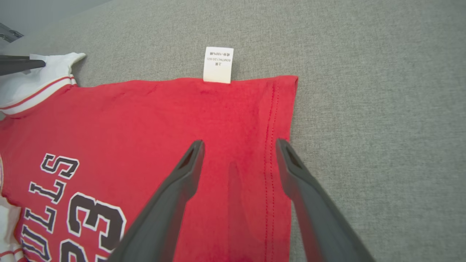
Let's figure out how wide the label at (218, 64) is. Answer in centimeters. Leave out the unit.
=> 2.5
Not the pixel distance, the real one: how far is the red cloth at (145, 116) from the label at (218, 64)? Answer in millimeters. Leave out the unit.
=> 93
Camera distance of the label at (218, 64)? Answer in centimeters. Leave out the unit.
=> 16.4
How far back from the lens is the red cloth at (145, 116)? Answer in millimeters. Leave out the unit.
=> 186
